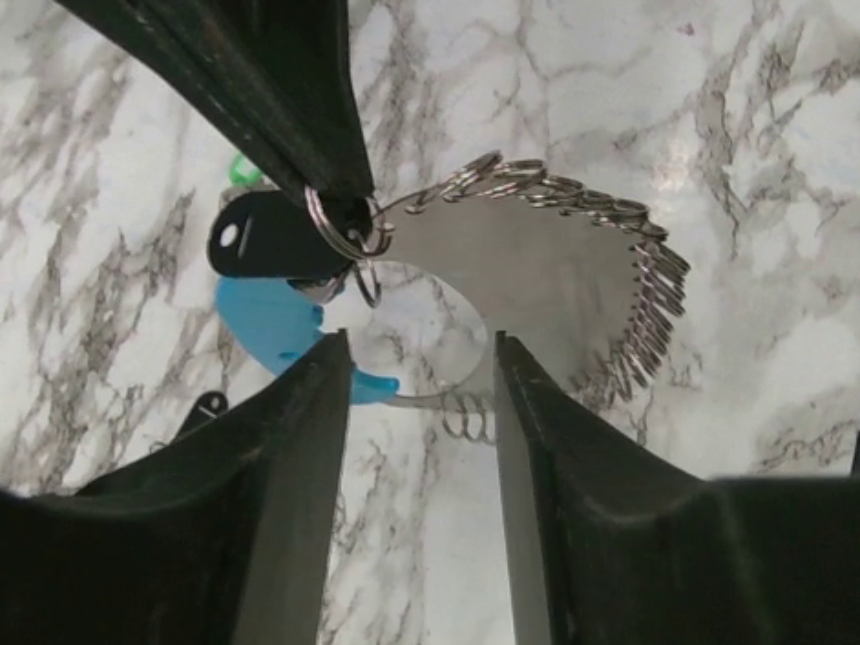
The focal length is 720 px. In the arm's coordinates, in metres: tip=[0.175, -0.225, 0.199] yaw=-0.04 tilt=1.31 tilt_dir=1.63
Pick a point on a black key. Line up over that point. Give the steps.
Black key: pixel (262, 236)
Spot straight below the gripper: (586, 471)
Error right in the image ≈ -0.037 m
Error up in the image ≈ 0.031 m
Image right, in the arm's axes = (cos(yaw), sin(yaw)) = (cos(-0.04), sin(-0.04)) = (0.999, -0.040)
Image up, in the arm's axes = (-sin(yaw), cos(yaw)) = (0.040, 0.999)
Move = error right * image right + error up * image up = -0.037 * (0.999, -0.040) + 0.031 * (0.040, 0.999) = (-0.036, 0.032) m
Target = tip + move = (0.175, -0.225) + (-0.036, 0.032) = (0.139, -0.193) m
Length of the move = sqrt((-0.036)^2 + 0.032^2) = 0.048 m
Lined up already (within 0.02 m)? 0.048 >= 0.02, so no
